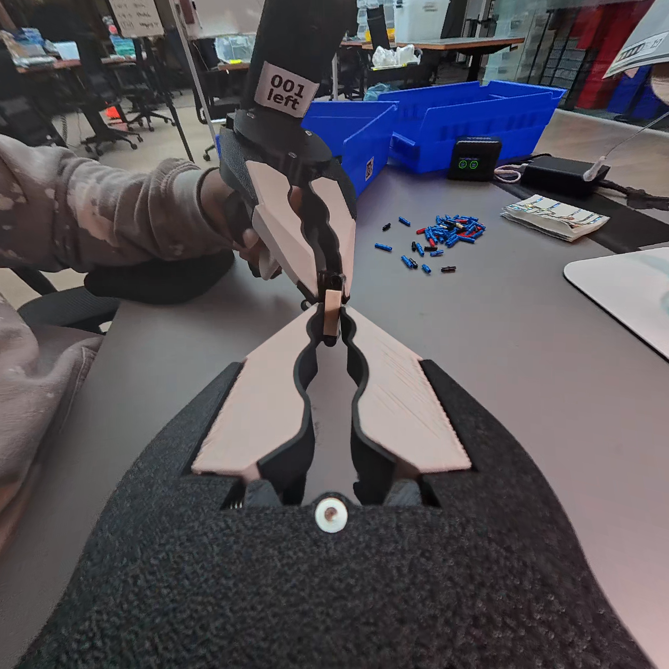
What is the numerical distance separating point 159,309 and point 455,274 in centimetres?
33.7

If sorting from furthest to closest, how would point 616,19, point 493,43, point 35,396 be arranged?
point 616,19, point 493,43, point 35,396

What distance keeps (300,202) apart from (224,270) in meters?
0.176

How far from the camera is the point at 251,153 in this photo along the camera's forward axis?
18.3cm

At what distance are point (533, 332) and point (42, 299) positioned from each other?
0.665 meters

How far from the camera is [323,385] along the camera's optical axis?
0.231 metres

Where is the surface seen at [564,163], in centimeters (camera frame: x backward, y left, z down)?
(-46.5, -38.1, -28.3)

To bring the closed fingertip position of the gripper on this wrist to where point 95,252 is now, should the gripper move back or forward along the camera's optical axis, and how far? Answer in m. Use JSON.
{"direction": "forward", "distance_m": 0.171}

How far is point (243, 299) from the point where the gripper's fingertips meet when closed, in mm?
194

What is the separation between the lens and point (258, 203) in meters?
0.161

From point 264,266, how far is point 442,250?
24.7 cm

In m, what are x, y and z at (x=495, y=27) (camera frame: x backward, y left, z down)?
(-4.306, -2.472, -4.717)

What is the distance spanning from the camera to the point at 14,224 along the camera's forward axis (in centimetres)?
28.9

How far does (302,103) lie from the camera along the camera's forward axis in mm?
206

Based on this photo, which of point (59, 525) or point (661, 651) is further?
point (59, 525)

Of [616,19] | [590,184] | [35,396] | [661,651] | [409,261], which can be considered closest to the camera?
[661,651]

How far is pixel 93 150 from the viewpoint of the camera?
3480mm

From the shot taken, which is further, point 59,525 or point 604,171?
point 604,171

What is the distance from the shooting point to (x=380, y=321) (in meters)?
0.278

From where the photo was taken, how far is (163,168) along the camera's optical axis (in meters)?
0.273

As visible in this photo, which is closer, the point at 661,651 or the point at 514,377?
the point at 661,651

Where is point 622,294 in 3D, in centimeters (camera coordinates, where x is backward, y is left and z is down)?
(-27.9, -28.7, -3.9)

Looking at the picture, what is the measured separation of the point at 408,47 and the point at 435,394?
2.811 m

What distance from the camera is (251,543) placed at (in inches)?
1.89

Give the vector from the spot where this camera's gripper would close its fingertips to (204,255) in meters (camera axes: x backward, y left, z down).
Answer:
(-0.178, 0.154, -0.079)

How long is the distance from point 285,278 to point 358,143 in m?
0.232

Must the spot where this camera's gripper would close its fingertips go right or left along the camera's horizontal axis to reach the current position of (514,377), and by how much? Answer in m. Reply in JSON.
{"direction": "right", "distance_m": 0.145}
